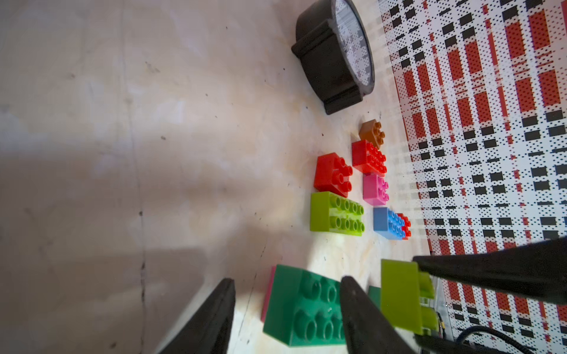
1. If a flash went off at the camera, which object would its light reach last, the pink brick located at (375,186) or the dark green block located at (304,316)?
the pink brick
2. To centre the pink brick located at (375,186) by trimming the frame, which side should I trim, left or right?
left
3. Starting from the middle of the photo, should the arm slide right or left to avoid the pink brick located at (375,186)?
left
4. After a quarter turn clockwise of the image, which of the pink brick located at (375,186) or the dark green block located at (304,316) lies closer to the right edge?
the pink brick
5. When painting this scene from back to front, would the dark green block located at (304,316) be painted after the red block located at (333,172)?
yes
